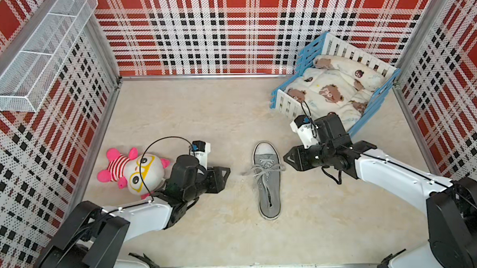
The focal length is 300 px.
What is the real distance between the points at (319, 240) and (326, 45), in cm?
67.5
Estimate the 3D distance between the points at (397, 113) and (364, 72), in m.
0.251
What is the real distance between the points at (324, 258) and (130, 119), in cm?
79.2
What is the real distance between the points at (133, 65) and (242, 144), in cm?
60.4
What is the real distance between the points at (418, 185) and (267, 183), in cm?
45.4
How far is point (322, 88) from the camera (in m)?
1.049
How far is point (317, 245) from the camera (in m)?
0.824
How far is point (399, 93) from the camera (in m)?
1.238
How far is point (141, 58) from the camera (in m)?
1.235
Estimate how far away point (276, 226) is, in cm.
85.8
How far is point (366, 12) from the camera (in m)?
1.052
